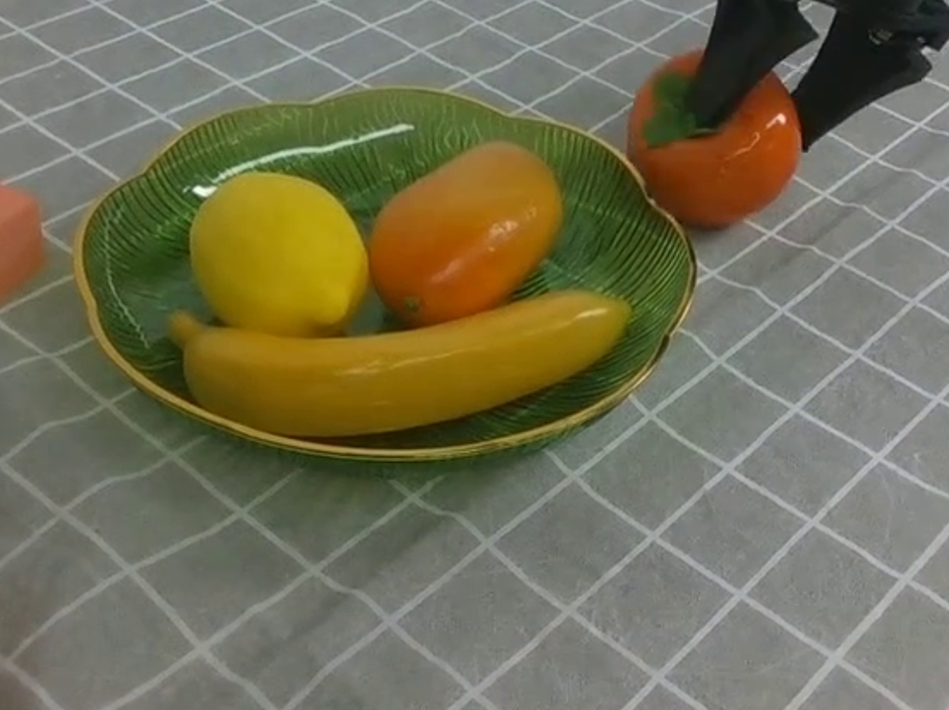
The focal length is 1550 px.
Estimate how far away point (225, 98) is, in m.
0.817
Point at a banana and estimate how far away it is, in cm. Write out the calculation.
Location: (388, 381)
Endpoints: (187, 379), (603, 355)
Span in pixels = √((603 - 187)² + (379 - 355)²) = 417 px
Actual span ≈ 16.3 cm
Depth = focal length · actual span / span in pixels = 1550 · 16.3 / 417 = 60.6 cm
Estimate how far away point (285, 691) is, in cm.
51.0
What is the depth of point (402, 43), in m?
0.885
